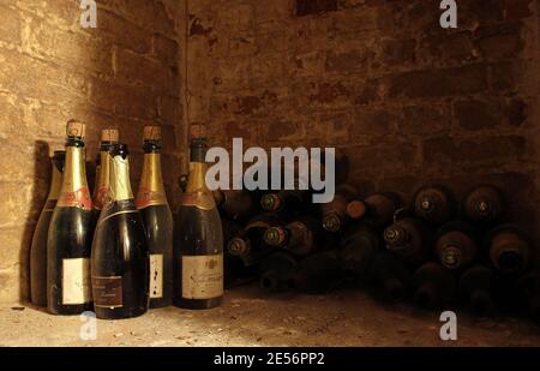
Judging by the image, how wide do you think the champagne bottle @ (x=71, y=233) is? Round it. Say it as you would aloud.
eight centimetres

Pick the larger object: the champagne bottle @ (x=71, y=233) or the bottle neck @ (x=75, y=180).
the champagne bottle

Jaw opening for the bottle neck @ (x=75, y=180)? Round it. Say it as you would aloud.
four centimetres

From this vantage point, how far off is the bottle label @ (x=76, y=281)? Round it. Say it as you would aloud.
one hundred thirty centimetres

